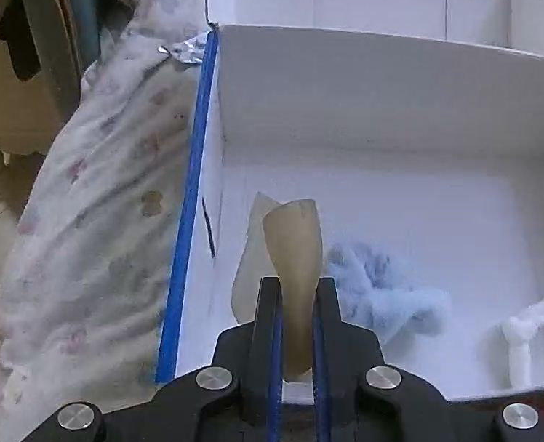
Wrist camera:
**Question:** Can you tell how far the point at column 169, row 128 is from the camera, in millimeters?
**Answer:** approximately 425 millimeters

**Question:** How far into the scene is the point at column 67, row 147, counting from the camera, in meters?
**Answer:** approximately 0.391 meters

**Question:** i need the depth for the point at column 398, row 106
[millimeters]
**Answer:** approximately 325 millimeters

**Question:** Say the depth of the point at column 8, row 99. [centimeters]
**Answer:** approximately 77.8 centimeters

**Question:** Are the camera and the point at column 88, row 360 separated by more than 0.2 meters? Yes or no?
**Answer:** yes

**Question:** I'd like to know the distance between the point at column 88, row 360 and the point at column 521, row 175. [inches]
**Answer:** approximately 15.3 inches

